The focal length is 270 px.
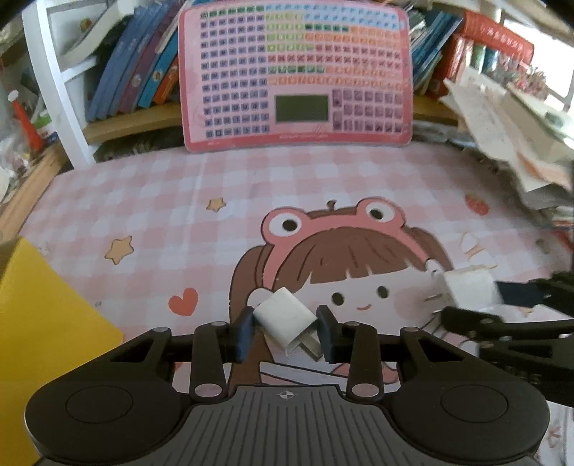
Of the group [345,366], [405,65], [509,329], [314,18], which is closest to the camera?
[509,329]

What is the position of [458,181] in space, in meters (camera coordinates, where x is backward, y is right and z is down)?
(-0.297, 0.226, -0.088)

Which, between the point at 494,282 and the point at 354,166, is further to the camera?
the point at 354,166

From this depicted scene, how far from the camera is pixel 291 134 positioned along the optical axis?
32.8 cm

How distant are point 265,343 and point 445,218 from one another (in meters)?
0.22

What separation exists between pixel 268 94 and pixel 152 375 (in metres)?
0.33

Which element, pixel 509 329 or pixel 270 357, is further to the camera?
pixel 270 357

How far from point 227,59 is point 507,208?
1.371 feet

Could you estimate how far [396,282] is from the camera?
20.7 centimetres

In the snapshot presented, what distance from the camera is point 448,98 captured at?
30.4 cm

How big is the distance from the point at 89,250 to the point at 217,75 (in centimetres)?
26.2

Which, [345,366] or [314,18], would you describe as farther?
[314,18]

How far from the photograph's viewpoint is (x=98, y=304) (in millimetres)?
192

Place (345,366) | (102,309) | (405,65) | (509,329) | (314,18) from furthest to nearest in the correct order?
(405,65) > (314,18) > (102,309) > (345,366) > (509,329)

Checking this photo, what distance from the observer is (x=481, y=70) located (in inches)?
13.61

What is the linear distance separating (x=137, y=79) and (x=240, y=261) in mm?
369

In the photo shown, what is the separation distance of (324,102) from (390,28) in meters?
0.16

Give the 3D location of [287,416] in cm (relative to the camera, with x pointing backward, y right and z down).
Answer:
(-5.2, 0.0, 3.8)

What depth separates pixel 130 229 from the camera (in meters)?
0.25

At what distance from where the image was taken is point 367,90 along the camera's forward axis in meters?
0.30

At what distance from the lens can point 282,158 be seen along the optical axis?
31.7cm

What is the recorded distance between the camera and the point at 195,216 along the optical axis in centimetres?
25.7

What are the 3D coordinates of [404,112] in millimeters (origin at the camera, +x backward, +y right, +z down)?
(-318, 164, -191)
